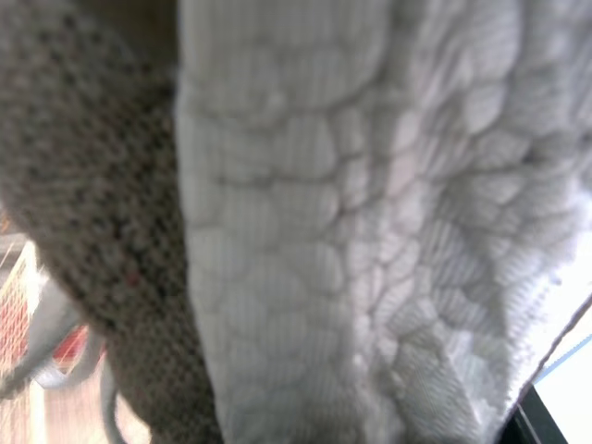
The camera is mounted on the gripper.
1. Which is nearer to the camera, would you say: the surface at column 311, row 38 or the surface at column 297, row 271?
The surface at column 311, row 38 is in front.
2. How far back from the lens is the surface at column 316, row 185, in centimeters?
Roughly 9.9 cm from the viewpoint.
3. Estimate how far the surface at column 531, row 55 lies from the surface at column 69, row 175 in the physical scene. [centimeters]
They're about 13.6 cm apart.
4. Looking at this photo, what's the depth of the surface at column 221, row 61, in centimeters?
Approximately 8.6 cm.
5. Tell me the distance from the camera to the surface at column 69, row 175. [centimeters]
Maybe 10.5 cm.
